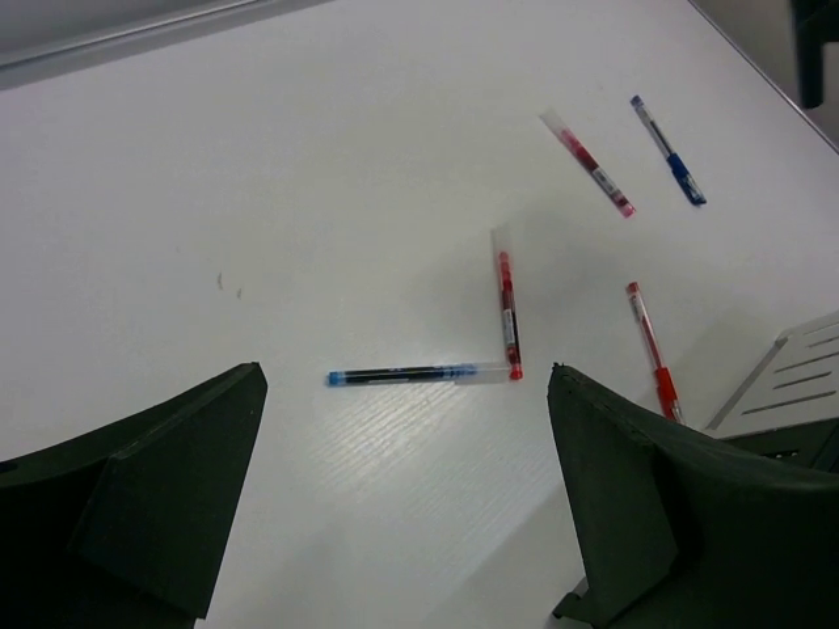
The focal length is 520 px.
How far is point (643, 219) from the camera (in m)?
0.523
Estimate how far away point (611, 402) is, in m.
0.110
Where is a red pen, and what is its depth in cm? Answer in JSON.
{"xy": [552, 121], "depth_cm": 54.1}
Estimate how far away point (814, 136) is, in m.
0.674
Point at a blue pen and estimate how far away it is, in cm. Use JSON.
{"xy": [691, 190], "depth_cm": 55.5}
